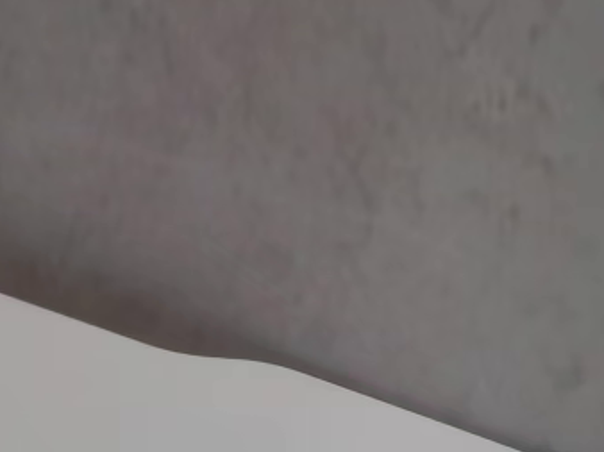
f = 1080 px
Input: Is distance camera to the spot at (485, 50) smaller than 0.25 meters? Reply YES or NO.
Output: NO
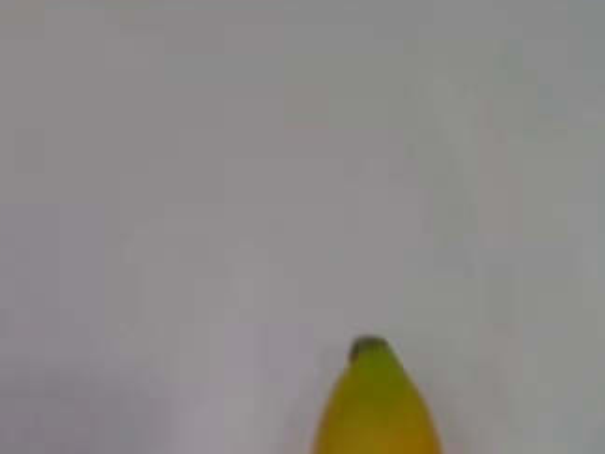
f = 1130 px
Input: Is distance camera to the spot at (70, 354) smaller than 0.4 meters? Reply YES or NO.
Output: YES
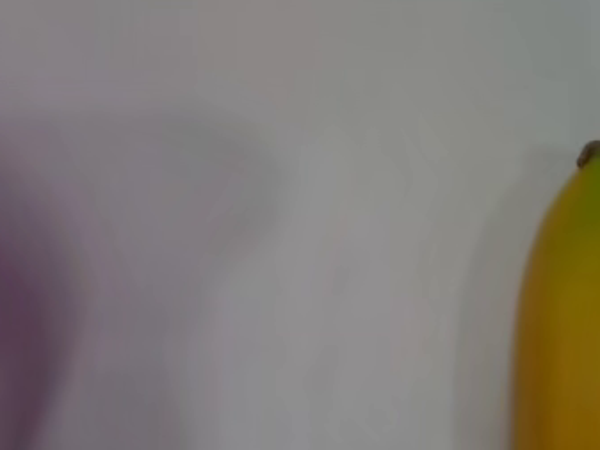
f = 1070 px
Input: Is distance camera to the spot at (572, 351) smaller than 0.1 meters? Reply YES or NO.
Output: NO
